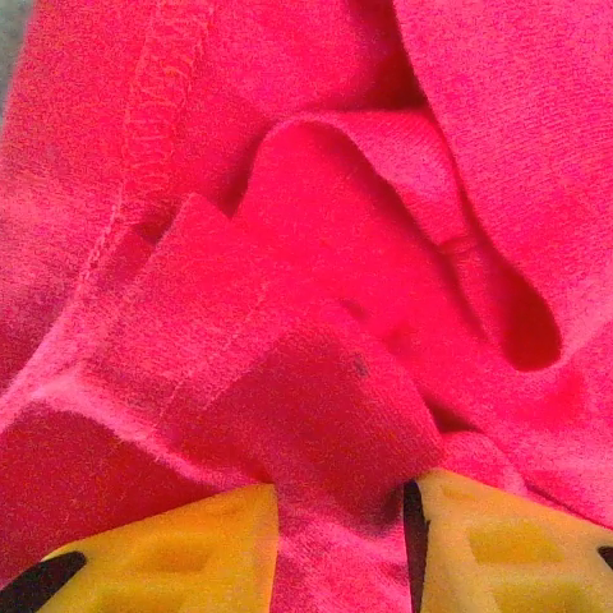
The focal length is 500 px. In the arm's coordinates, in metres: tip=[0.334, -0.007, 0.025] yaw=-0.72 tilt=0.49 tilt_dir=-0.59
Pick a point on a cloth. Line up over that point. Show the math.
Cloth: at (330, 249)
Going straight down, the gripper lands at: (339, 493)
Error right in the image ≈ 0.003 m
Error up in the image ≈ 0.045 m
Image right, in the arm's axes = (cos(yaw), sin(yaw)) = (cos(-0.72), sin(-0.72)) = (0.752, -0.659)
Image up, in the arm's axes = (-sin(yaw), cos(yaw)) = (0.659, 0.752)
Move = error right × image right + error up × image up = 0.003 × (0.752, -0.659) + 0.045 × (0.659, 0.752) = (0.032, 0.032) m
New position = tip + move = (0.334, -0.007) + (0.032, 0.032) = (0.366, 0.025) m
Length of the move = √(0.032² + 0.032²) = 0.045 m
Lined up before moving (within 0.02 m)? 0.045 ≥ 0.02, so no
